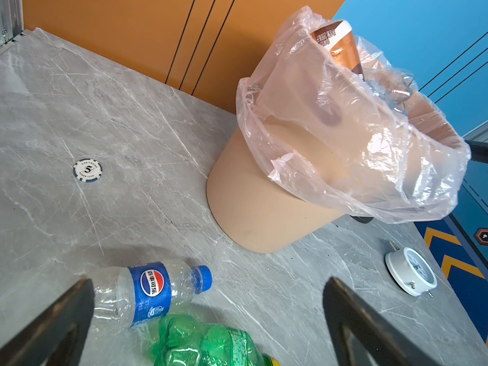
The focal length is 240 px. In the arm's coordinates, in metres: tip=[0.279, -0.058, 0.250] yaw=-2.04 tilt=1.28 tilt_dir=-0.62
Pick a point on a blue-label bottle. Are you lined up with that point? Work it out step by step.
Blue-label bottle: pixel (150, 286)
Spot straight below the gripper: (106, 365)
Error right in the image ≈ 0.019 m
Error up in the image ≈ 0.057 m
Image right, in the arm's axes = (cos(yaw), sin(yaw)) = (cos(-2.04), sin(-2.04)) = (-0.452, -0.892)
Image up, in the arm's axes = (-sin(yaw), cos(yaw)) = (0.892, -0.452)
Move = error right * image right + error up * image up = 0.019 * (-0.452, -0.892) + 0.057 * (0.892, -0.452) = (0.042, -0.043) m
Goal = tip + move = (0.279, -0.058) + (0.042, -0.043) = (0.321, -0.101) m
Length of the move = sqrt(0.042^2 + (-0.043)^2) = 0.060 m
Lined up (within 0.02 m)? 0.060 >= 0.02, so no
